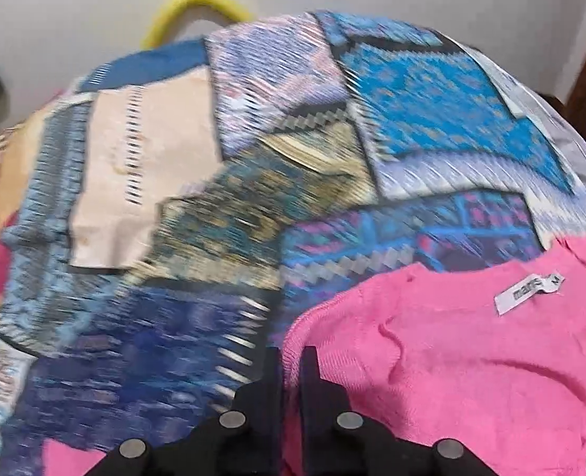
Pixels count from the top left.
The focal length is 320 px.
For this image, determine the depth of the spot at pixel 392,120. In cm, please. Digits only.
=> 28.8
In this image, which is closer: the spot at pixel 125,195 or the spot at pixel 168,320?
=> spot at pixel 168,320
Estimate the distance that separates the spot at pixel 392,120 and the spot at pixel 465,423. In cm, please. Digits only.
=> 26.7
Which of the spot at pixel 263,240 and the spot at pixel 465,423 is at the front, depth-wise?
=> spot at pixel 465,423
